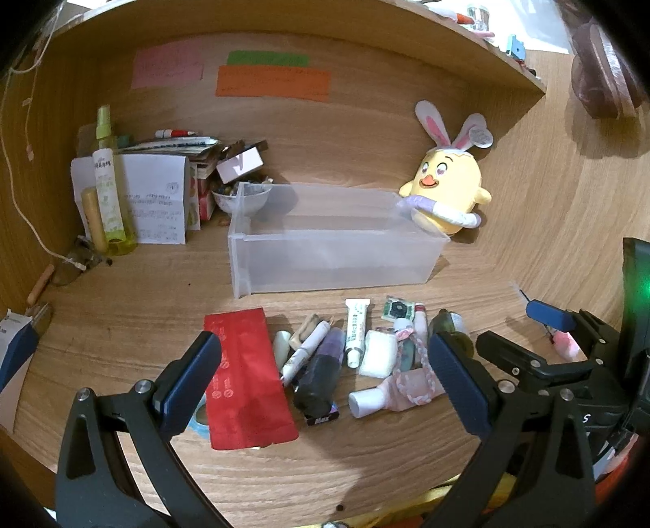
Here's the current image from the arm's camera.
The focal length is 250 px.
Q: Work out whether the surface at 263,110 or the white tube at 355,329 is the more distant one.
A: The surface at 263,110.
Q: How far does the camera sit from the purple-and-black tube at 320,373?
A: ~16.3 cm.
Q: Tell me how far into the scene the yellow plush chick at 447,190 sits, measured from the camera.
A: ~39.5 cm.
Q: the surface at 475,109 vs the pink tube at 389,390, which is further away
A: The surface at 475,109.
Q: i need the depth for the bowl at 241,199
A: ~29.9 cm.
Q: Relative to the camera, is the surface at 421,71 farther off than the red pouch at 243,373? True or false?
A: True.
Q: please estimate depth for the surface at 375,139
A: ~45.7 cm.
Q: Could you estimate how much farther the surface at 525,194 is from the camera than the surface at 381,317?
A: ~6.3 cm.
